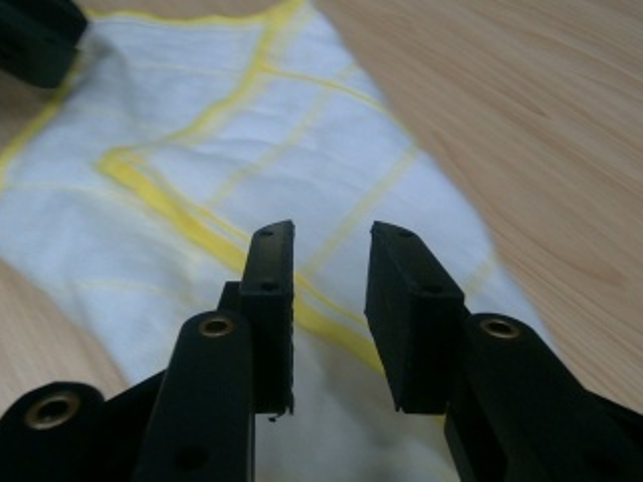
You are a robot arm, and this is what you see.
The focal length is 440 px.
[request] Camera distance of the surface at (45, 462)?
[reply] Roughly 1.9 inches.
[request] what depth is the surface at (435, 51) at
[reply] Roughly 10.0 inches.
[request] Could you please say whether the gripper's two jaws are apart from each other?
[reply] Yes, there is a gap between the two jaws.
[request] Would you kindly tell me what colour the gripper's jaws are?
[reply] The gripper's jaws are black.
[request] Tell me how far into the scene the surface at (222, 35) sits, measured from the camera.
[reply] Roughly 9.6 inches.
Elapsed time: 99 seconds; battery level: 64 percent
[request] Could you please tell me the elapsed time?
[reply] The elapsed time is 99 seconds.
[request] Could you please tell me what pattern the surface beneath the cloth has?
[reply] Wood grain
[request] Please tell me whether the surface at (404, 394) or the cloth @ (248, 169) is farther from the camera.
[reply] The cloth @ (248, 169).
